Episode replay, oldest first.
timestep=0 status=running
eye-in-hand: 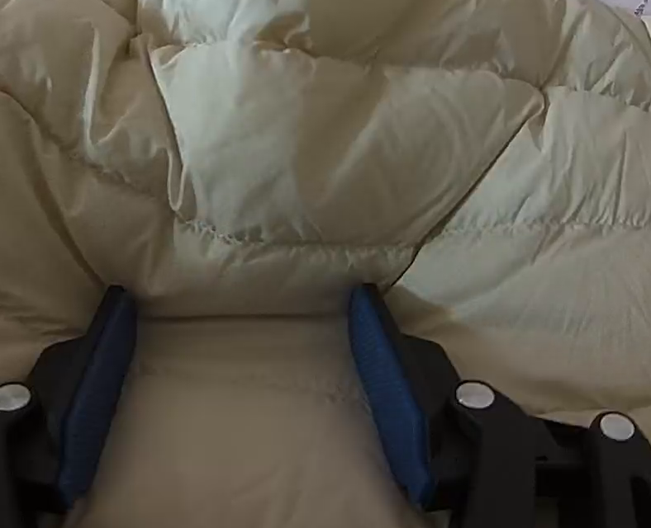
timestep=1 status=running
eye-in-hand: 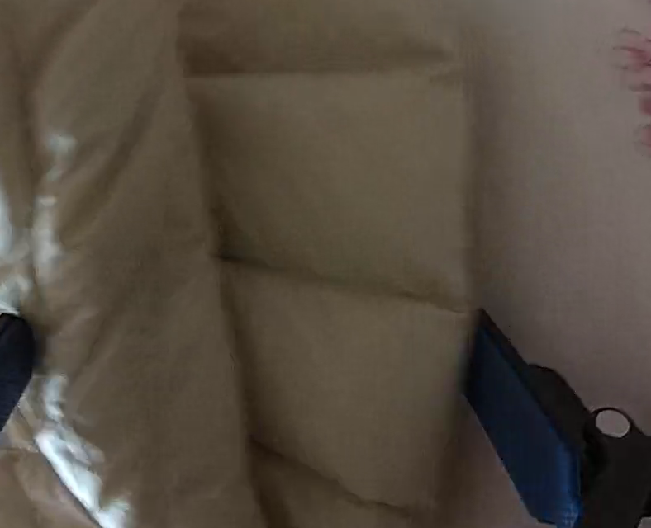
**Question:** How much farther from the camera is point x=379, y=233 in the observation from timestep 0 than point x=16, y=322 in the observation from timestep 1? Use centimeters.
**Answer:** 2.4

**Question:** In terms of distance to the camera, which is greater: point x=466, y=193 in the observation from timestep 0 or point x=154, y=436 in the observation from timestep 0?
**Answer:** point x=466, y=193 in the observation from timestep 0

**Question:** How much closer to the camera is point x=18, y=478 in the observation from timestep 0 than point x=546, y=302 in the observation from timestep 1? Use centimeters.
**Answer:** 5.5

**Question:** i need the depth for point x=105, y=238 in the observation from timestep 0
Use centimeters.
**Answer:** 10.7

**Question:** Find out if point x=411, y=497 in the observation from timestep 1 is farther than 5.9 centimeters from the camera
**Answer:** yes

